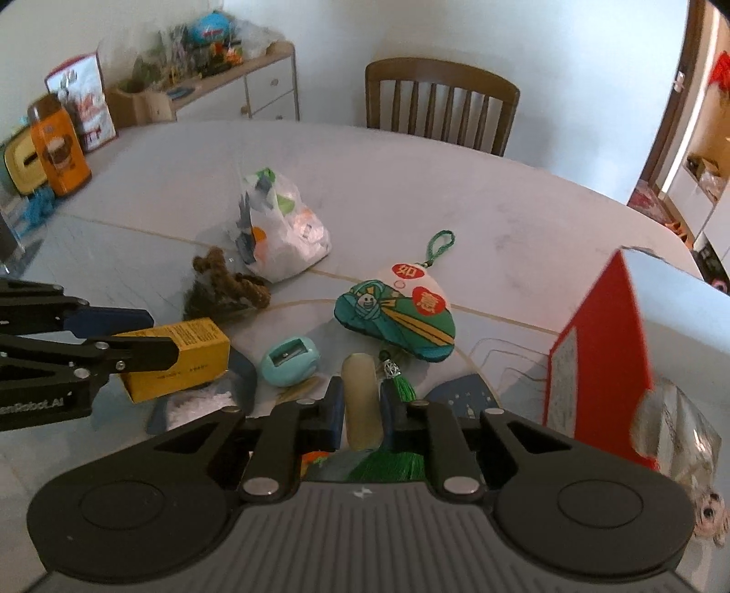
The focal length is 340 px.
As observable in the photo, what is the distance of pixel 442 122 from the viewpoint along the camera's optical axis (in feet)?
3.085

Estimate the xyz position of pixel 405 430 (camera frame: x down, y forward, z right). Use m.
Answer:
(0.035, 0.091, 0.012)

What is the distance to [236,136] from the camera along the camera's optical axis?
18.92 inches

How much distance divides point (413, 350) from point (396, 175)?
25.1 cm

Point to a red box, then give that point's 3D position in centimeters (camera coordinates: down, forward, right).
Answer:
[607, 338], at (1.8, 14.5, 12.9)

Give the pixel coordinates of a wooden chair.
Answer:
[441,75]

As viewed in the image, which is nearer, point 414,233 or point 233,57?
point 414,233

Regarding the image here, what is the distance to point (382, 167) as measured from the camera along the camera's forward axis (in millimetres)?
400

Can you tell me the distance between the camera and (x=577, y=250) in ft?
1.022

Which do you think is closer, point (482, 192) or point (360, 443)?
point (360, 443)

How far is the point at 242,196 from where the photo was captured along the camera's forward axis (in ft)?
0.966

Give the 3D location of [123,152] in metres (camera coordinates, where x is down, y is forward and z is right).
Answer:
(-0.296, 0.495, -0.463)

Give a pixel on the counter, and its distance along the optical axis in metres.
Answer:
(456, 183), 0.379 metres

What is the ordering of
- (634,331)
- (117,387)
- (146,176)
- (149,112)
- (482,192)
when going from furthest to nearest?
(149,112) > (146,176) > (482,192) > (117,387) > (634,331)

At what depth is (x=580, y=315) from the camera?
187 mm

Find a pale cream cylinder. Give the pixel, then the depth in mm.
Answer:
(362,402), 131 mm

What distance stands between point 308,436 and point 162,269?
11.00 inches

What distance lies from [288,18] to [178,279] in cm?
111.7

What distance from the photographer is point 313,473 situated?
0.601 ft

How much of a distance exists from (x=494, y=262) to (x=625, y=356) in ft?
0.603

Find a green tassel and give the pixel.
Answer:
(402,388)

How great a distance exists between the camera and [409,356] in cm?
23.4

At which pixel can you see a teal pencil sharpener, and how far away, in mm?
[289, 361], 209 mm
